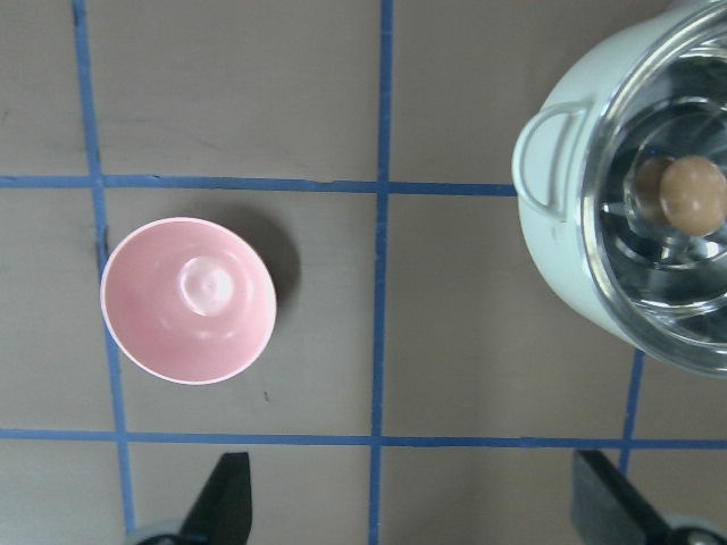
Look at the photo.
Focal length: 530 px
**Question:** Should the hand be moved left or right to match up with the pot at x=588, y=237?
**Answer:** That's right.

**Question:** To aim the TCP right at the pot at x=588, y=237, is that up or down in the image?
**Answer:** Move up in the image.

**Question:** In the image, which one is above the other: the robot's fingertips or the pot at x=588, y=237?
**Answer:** In the image, the pot at x=588, y=237 is above the robot's fingertips.

